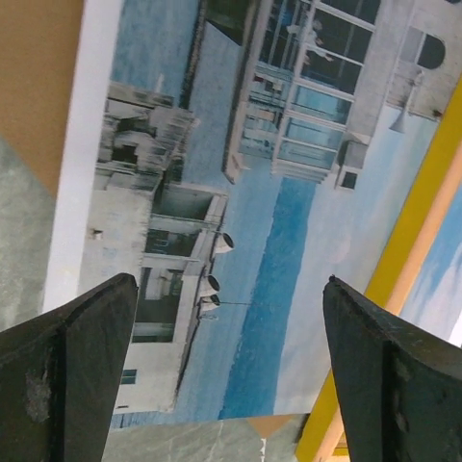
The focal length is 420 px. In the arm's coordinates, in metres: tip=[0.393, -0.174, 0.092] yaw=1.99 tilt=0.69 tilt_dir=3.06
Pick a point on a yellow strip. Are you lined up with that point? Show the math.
Yellow strip: pixel (321, 435)
Going straight down, the gripper lands at: (180, 227)
Error right in the image ≈ 0.090 m
Error up in the image ≈ -0.153 m
Image right, in the arm's axes = (cos(yaw), sin(yaw)) = (cos(1.99), sin(1.99)) = (-0.407, 0.913)
Image up, in the arm's axes = (-sin(yaw), cos(yaw)) = (-0.913, -0.407)
Move = error right × image right + error up × image up = 0.090 × (-0.407, 0.913) + (-0.153) × (-0.913, -0.407) = (0.103, 0.144) m
Goal = tip + move = (0.393, -0.174) + (0.103, 0.144) = (0.496, -0.030) m
Length of the move = √(0.103² + 0.144²) = 0.177 m
Lined up (within 0.02 m)? 0.177 ≥ 0.02, so no
